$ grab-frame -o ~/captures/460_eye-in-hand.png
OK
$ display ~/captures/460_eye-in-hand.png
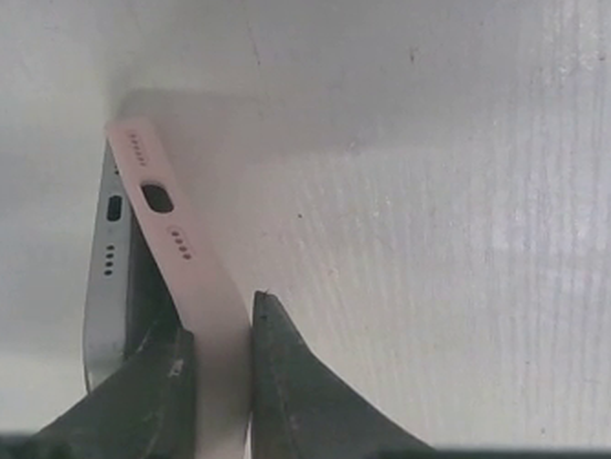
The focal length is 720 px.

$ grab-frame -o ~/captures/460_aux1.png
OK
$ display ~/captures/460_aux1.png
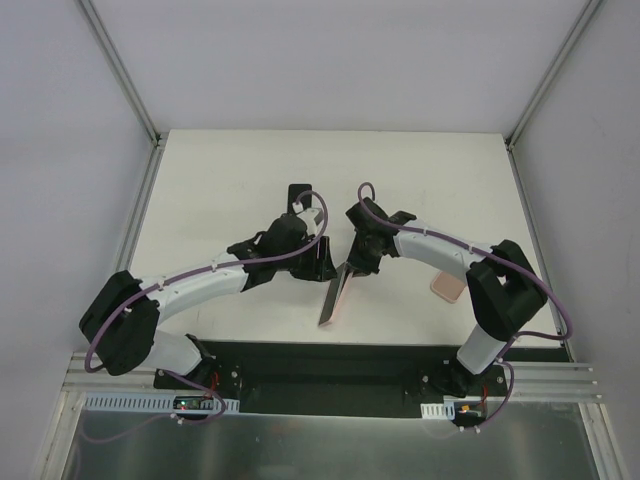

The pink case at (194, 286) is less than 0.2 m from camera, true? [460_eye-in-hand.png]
Yes.
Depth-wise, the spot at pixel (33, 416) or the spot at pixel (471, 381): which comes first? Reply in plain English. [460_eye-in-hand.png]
I'd say the spot at pixel (471, 381).
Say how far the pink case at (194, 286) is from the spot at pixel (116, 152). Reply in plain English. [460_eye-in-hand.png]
They're about 0.045 m apart.
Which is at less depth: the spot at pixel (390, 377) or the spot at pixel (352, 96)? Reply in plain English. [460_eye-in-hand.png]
The spot at pixel (352, 96), it seems.
